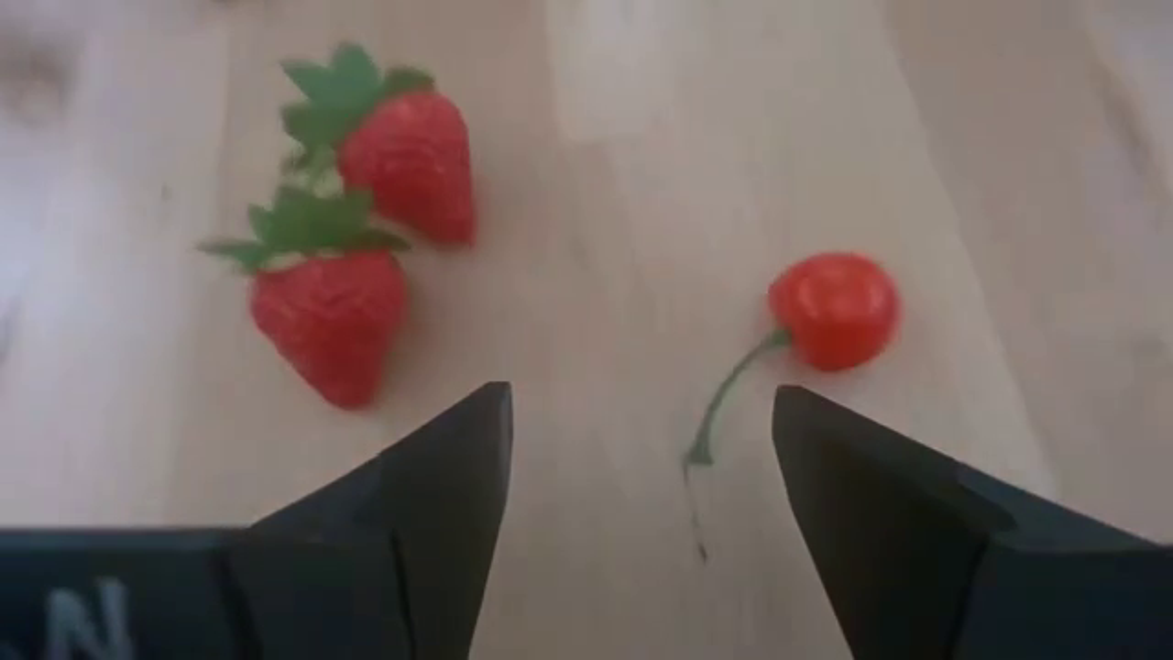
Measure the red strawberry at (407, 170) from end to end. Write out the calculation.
True size ≈ 2.9 cm
Edges: (341, 177), (470, 165)
Size in the image = √((470 − 341)² + (177 − 165)²) = 130 px
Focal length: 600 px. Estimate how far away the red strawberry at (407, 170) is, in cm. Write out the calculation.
Distance from the camera = focal length × true size ÷ size in the image = 600 × 2.9 ÷ 130 = 13.4 cm
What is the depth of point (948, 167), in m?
0.151
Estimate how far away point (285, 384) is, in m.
0.139
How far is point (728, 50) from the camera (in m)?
0.169
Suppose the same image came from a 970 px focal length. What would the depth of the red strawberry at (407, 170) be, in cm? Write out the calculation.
Distance from the camera = focal length × true size ÷ size in the image = 970 × 2.9 ÷ 130 = 21.6 cm
